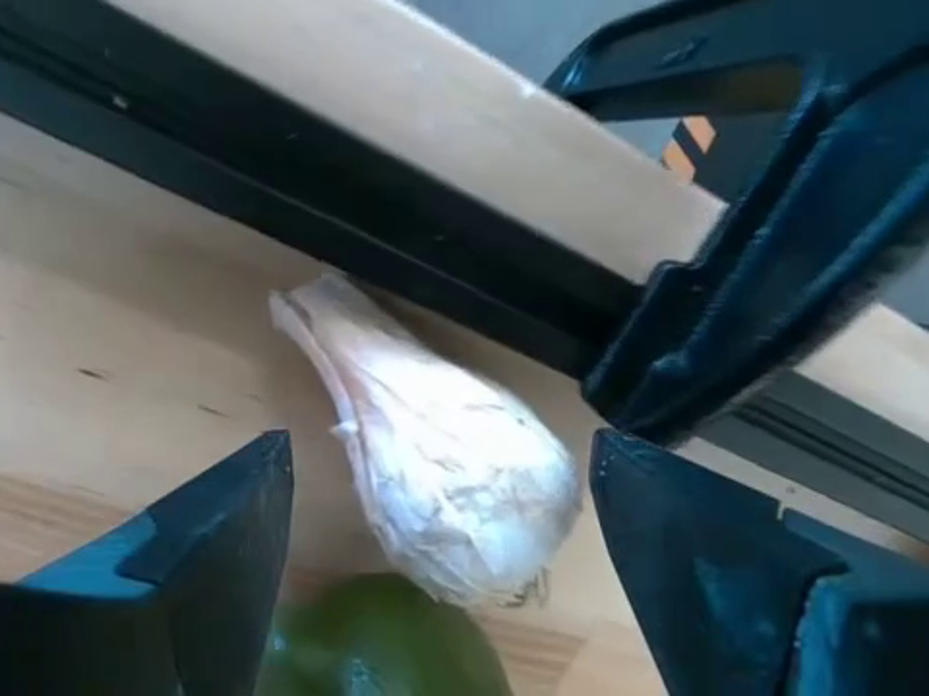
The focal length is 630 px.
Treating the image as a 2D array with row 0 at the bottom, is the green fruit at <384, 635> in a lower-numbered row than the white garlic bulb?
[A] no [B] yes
[B]

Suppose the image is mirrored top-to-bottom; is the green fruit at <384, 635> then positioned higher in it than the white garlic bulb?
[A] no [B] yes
[B]

